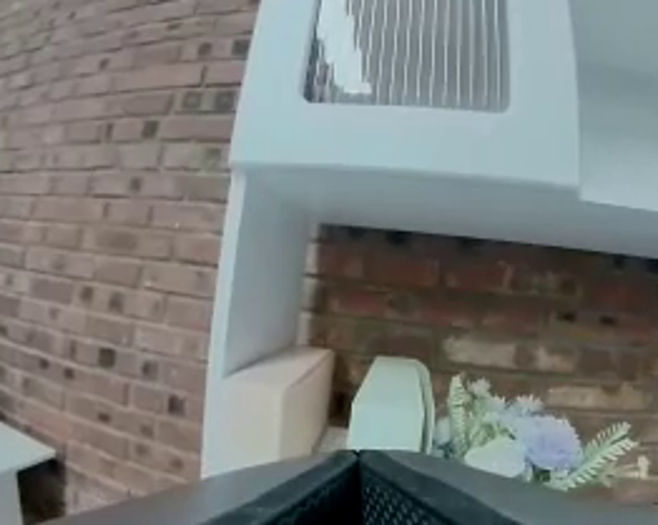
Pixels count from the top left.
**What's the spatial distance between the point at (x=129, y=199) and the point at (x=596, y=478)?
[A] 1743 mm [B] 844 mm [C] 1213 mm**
[B] 844 mm

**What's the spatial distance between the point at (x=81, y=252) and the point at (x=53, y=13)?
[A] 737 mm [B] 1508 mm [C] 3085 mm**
[A] 737 mm

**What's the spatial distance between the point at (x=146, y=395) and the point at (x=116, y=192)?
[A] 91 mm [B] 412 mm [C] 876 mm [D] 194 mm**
[B] 412 mm

